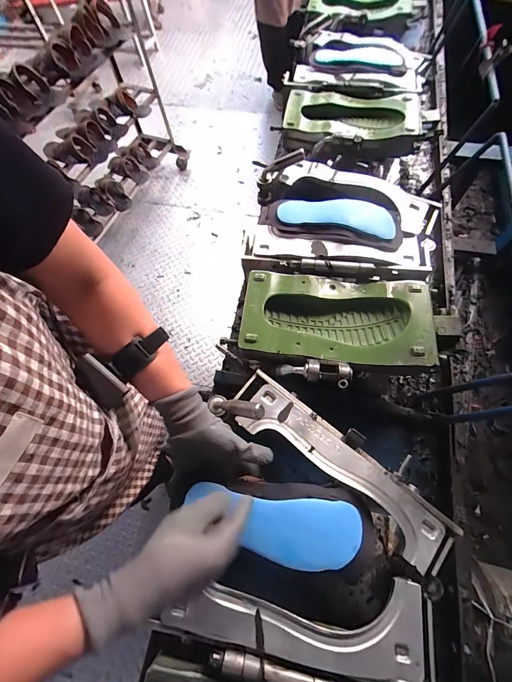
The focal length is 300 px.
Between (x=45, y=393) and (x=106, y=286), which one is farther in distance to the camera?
(x=106, y=286)

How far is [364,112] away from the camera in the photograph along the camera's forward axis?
830 mm

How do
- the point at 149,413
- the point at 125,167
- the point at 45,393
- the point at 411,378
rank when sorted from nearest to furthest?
1. the point at 45,393
2. the point at 149,413
3. the point at 411,378
4. the point at 125,167

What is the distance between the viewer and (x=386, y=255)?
592 mm

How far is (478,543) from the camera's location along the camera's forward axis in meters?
1.066

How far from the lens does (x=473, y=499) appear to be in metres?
1.153

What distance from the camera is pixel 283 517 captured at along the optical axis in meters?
0.402

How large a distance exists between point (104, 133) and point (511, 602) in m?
2.167

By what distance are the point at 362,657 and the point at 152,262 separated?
167.0 cm

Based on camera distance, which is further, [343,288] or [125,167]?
[125,167]

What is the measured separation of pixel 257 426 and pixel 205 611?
0.790 ft

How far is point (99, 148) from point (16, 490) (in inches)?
64.53

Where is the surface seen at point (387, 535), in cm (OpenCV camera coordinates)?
(23.9, 35.4, 55.0)

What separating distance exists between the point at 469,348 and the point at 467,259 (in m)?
0.445

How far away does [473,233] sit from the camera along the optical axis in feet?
5.191

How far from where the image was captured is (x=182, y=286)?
1586 millimetres

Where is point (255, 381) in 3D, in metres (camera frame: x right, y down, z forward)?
(-0.002, 0.072, 0.530)

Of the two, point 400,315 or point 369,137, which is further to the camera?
point 369,137

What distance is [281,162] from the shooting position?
683mm

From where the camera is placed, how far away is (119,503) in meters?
0.565

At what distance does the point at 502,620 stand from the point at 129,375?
0.921 metres

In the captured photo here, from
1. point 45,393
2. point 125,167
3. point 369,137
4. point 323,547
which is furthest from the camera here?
point 125,167

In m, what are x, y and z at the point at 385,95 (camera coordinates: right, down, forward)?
(0.353, -0.671, 0.823)
